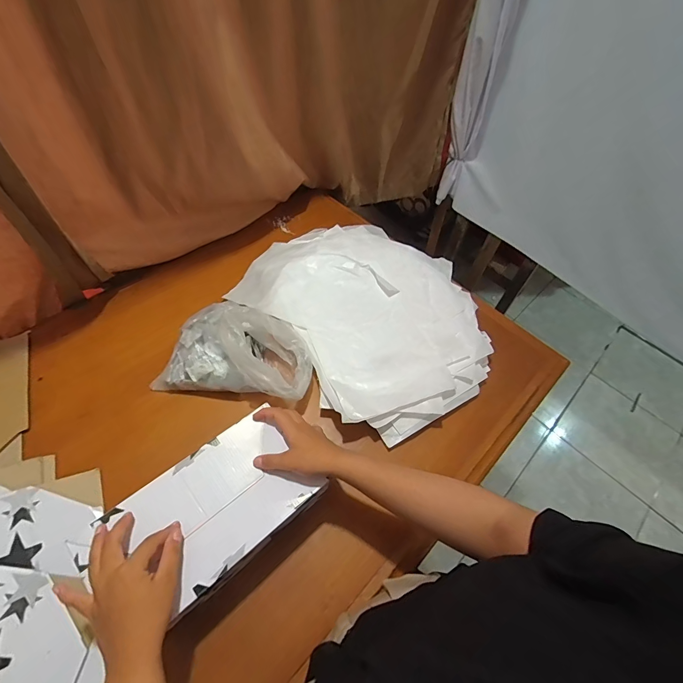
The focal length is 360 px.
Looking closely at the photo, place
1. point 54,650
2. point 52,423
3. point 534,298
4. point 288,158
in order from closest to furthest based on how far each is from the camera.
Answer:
point 54,650, point 52,423, point 288,158, point 534,298

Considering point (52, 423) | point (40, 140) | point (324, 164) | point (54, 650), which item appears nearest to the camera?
point (54, 650)

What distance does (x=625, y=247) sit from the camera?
30.72 inches

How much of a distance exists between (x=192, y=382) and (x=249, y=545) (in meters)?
0.294

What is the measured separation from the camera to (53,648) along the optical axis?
1.398 ft

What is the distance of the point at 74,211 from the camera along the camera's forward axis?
2.030ft

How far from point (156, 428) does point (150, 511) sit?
0.197 metres

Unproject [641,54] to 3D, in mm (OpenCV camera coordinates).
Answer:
(427, -408, 509)

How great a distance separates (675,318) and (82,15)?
1275mm

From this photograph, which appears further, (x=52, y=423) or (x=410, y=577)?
(x=52, y=423)

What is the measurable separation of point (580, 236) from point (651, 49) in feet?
1.444

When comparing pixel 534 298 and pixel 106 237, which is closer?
pixel 106 237

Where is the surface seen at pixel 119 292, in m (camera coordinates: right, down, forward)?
(-0.479, -0.105, 0.773)

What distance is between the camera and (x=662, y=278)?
0.799 meters

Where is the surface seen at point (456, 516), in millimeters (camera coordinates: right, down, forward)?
(128, 194, 397)

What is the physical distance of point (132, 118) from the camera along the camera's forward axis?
1.882 ft

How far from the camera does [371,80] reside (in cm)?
83.0

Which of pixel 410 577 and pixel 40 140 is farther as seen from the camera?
pixel 40 140

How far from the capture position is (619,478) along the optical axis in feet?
4.720

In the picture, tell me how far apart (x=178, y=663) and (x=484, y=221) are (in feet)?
3.736

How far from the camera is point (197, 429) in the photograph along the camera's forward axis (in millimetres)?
619

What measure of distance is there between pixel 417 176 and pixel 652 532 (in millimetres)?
1537

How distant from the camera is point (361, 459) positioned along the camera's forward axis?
452 mm
